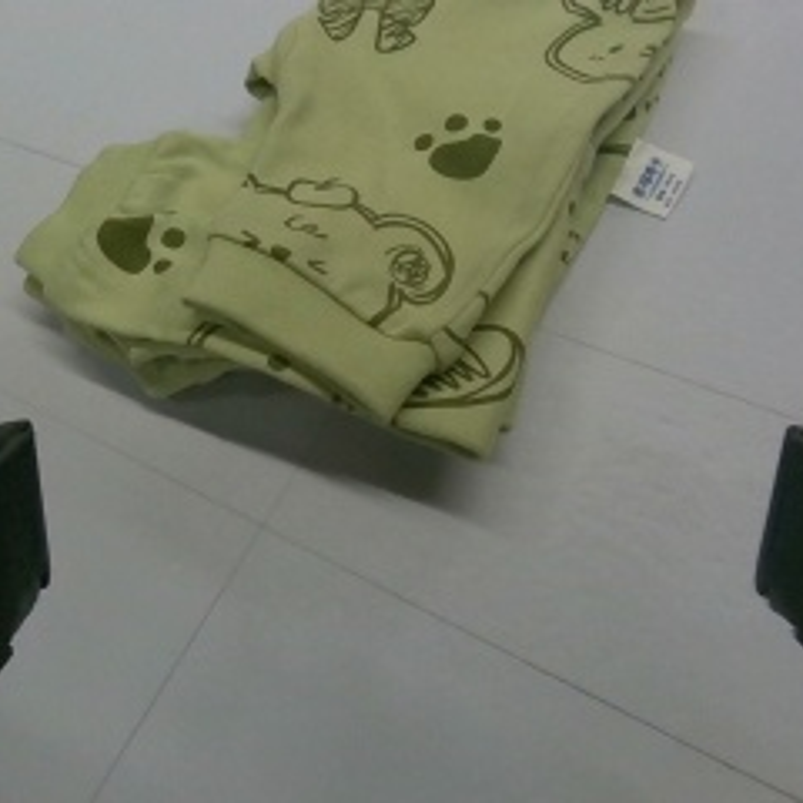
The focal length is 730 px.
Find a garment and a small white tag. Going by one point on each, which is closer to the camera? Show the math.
Garment: pixel (376, 202), depth ≈ 21.6 cm
Small white tag: pixel (650, 179), depth ≈ 24.2 cm
Compare the depths: 21.6 < 24.2
Closer to the camera: garment
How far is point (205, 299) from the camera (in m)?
0.185
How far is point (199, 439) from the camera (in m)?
0.214
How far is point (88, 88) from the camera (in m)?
0.306
